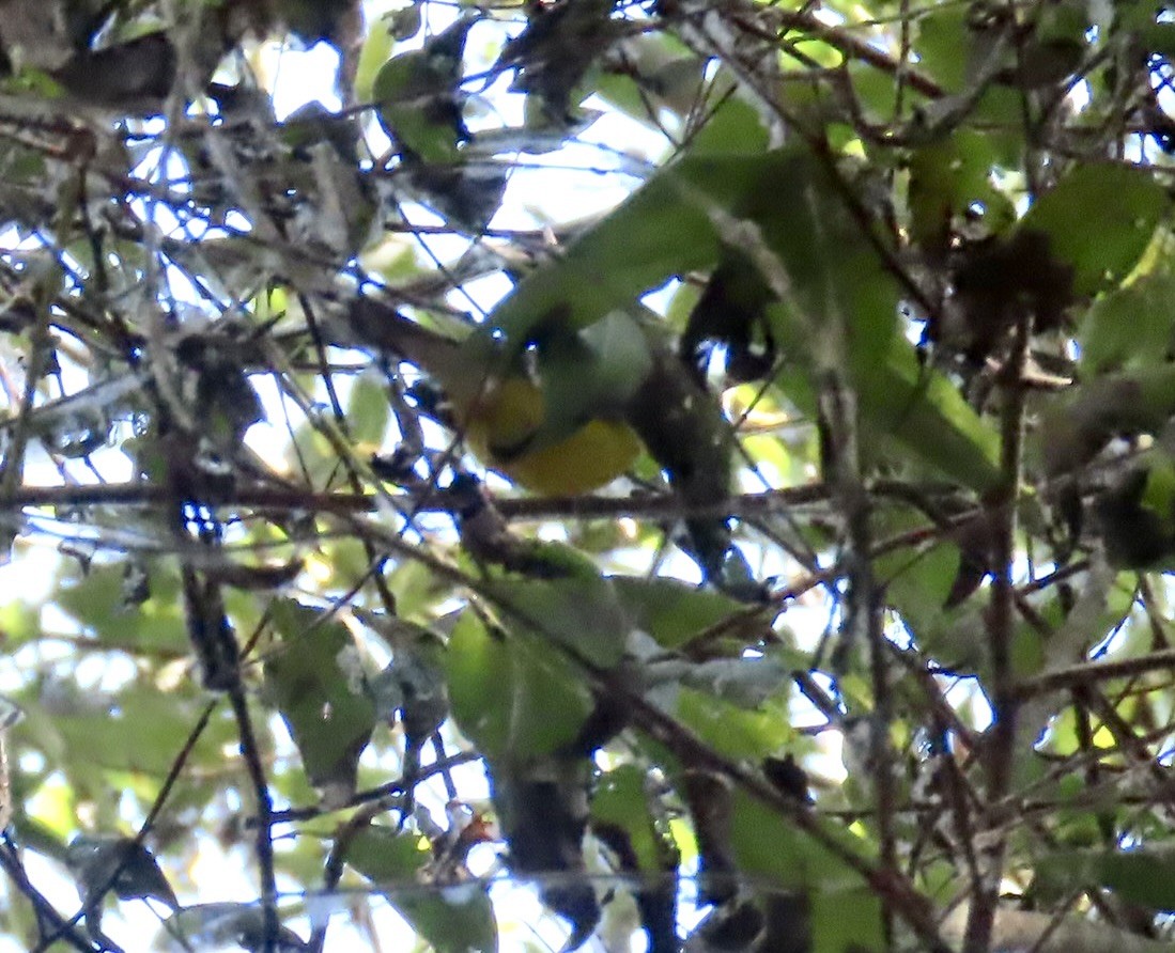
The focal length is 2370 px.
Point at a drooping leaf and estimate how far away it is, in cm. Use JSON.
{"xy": [321, 696], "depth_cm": 80.3}
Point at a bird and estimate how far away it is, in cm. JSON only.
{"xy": [512, 406], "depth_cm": 73.2}
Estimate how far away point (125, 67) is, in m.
0.740
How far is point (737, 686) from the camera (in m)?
0.708
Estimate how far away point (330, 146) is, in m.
0.759
